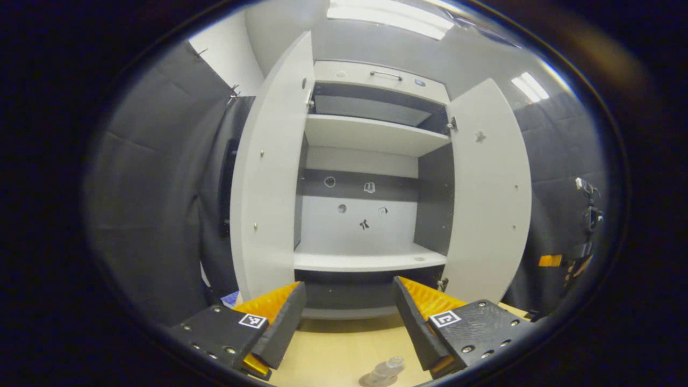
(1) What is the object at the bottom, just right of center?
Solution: It is a small clear, transparent object lying on the wooden surface.
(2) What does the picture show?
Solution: A two-fingered gripper with black and orange fingers faces an open white cabinet with shelves, seen through a fisheye lens.
(3) Quick one: depth of pixel column 209, row 200?
Solution: 783 millimeters
(4) I want to know how far the white cabinet at column 371, row 134 is from pixel column 385, row 168.
Solution: 229 millimeters
(5) Find the distance between the white cabinet at column 371, row 134 and the camera.
Solution: 562 millimeters
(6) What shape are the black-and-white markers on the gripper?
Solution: Square.
